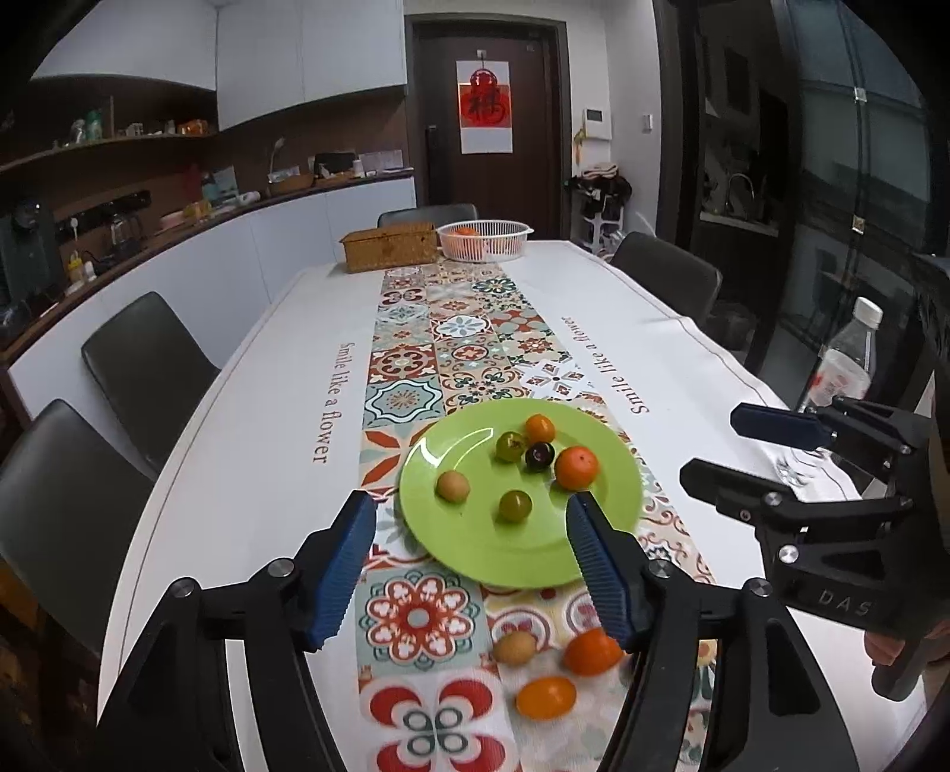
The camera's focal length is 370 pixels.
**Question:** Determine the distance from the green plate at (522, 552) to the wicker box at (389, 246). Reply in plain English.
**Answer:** The distance is about 0.856 m.

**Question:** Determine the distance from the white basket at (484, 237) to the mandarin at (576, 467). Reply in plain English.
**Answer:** The distance is about 0.722 m.

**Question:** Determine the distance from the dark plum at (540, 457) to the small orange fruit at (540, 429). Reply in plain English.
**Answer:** The distance is about 0.035 m.

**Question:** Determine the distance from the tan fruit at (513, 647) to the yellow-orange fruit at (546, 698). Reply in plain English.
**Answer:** The distance is about 0.042 m.

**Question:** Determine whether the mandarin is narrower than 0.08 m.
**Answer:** yes

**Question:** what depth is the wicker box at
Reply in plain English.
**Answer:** The depth is 0.886 m.

